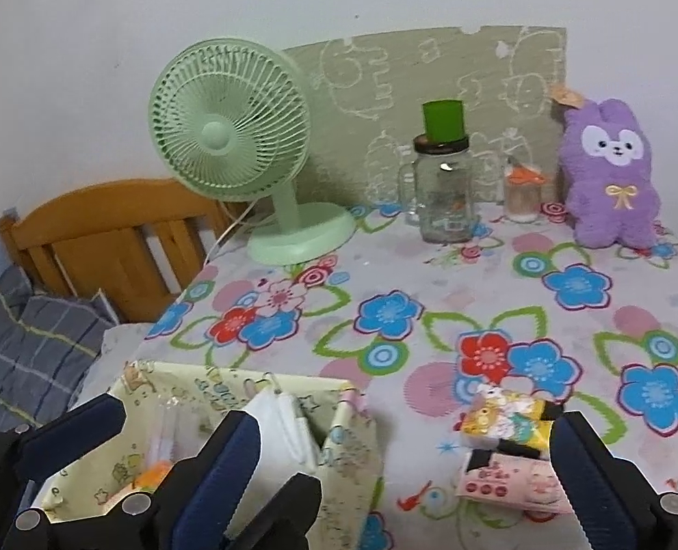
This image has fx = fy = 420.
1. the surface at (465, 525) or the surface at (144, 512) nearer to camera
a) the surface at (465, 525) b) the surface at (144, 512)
b) the surface at (144, 512)
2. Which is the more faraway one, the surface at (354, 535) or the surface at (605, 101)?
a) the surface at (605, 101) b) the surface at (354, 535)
a) the surface at (605, 101)
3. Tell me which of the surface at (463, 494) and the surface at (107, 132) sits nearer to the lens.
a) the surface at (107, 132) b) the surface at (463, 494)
b) the surface at (463, 494)
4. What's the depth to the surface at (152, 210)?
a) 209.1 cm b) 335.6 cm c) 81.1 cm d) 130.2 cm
c) 81.1 cm
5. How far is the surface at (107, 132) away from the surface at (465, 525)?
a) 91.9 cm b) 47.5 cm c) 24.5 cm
a) 91.9 cm
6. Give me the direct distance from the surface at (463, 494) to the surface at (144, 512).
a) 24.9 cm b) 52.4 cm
a) 24.9 cm
